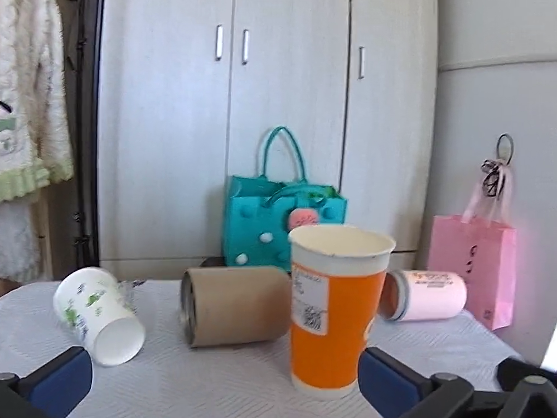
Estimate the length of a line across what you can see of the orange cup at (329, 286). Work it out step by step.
Actual size ≈ 14.5 cm
Opposite edges: (301, 391), (346, 225)
Size in the image = √((346 − 301)² + (391 − 225)²) = 172 px
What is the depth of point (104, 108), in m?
0.996
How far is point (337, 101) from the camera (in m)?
1.112
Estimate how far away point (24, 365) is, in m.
0.340
